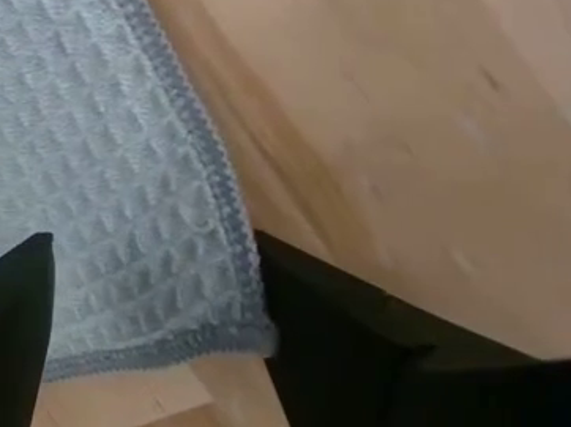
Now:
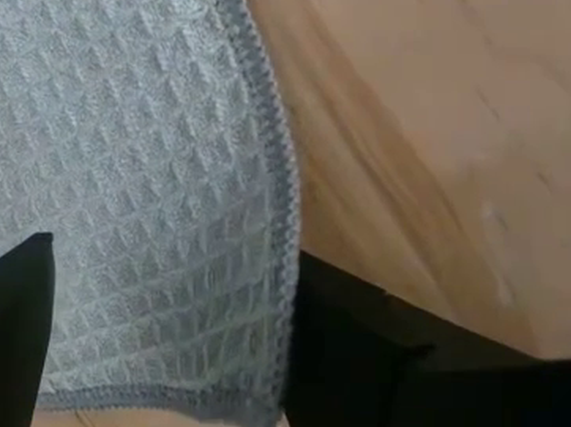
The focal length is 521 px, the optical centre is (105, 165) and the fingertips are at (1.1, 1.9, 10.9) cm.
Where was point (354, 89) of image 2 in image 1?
[242, 76]
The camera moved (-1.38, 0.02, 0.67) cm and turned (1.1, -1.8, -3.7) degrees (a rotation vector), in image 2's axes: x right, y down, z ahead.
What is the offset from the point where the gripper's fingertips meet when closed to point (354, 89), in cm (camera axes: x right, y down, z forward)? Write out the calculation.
Same point in image 1: (242, 76)
Lens distortion: small
Corrected for the turn = (242, 76) rotated by (-1.1, 1.8, 3.7) degrees = (264, 95)
Disparity in x = 264 − 354 = -90 px
Pixels from centre = 264 − 105 = 159 px
Depth = (focal length × move right − pixels from centre × move ahead) ÷ disparity = (521 × (-1.38) − 159 × 0.67) ÷ (-90) = (-718.98 − 106.53) ÷ (-90) = -825.51 ÷ (-90) = 9.2 cm
Right of the camera = (x − centre x) × depth ÷ focal length = (354 − 105) × 9.2 ÷ 521 = 4.4 cm
Down from the camera = (y − centre y) × depth ÷ focal length = (89 − 165) × 9.2 ÷ 521 = -1.3 cm
From the fingertips = (right, down, depth) − fingertips = (4.4, -1.3, 9.2) − (1.1, 1.9, 10.9) = (3.3, -3.2, -1.7) cm
Would closing now pinch that exact spot? no
